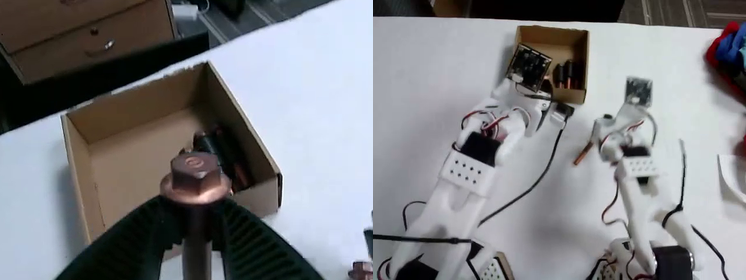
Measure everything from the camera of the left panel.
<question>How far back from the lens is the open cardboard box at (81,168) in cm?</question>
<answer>around 40.0 cm</answer>
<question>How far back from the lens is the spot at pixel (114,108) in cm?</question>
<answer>around 45.0 cm</answer>
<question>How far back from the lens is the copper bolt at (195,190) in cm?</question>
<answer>around 12.1 cm</answer>
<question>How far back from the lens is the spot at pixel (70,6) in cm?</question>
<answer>around 137.7 cm</answer>
